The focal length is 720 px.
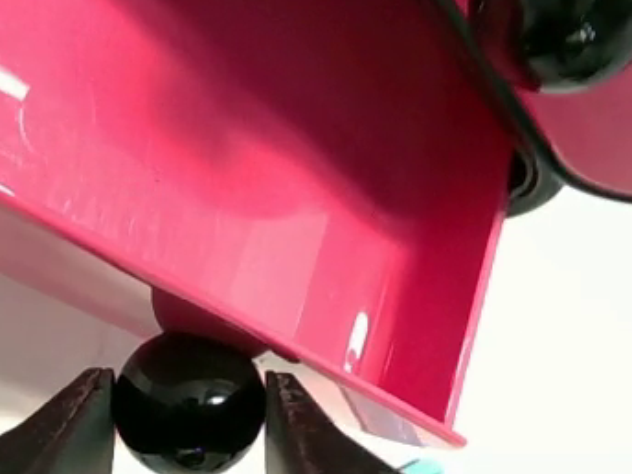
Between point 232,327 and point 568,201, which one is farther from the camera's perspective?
point 568,201

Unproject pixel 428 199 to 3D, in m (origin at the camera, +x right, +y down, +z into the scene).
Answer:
(0.033, -0.011, 0.226)

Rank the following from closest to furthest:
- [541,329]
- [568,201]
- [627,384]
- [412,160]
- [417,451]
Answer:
[412,160], [417,451], [541,329], [568,201], [627,384]

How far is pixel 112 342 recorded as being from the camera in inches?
9.17

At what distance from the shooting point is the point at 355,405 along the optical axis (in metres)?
0.173

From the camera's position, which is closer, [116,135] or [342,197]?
[116,135]

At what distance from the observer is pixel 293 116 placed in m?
0.200

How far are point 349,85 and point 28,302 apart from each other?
11.3cm

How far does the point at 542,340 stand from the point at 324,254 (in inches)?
13.98

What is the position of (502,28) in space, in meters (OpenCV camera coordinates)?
(0.030, -0.034, 0.127)

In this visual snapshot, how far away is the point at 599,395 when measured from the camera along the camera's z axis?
607 mm

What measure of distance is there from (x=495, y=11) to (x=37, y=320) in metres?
0.154

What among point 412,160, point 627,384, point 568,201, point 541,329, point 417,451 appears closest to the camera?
point 412,160

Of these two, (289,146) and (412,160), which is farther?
(412,160)

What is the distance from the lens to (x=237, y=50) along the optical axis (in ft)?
0.609

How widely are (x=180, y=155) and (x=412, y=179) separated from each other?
77 mm

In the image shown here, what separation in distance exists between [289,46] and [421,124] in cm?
4.8

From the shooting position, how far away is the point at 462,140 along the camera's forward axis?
22.1cm

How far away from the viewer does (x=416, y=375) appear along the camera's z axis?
0.205m

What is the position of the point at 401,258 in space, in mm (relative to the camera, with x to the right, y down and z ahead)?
(25, 7, 225)

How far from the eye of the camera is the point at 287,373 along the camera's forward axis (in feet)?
0.464

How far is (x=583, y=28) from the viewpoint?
0.401ft

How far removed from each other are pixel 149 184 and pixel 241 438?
2.56 inches
